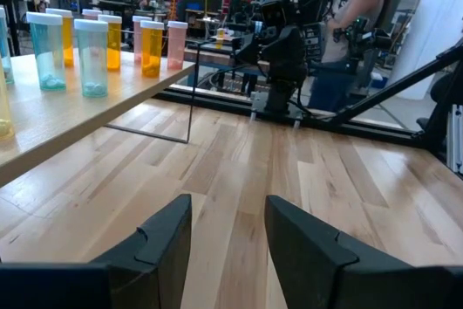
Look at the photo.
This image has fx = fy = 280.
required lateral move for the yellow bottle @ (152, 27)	Left.
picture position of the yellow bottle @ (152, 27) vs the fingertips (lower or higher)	Higher.
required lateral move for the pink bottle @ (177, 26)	Left.
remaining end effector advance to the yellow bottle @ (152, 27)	10 inches.
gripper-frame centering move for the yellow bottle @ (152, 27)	3 inches left, 3 inches up.
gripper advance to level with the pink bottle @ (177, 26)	13 inches.
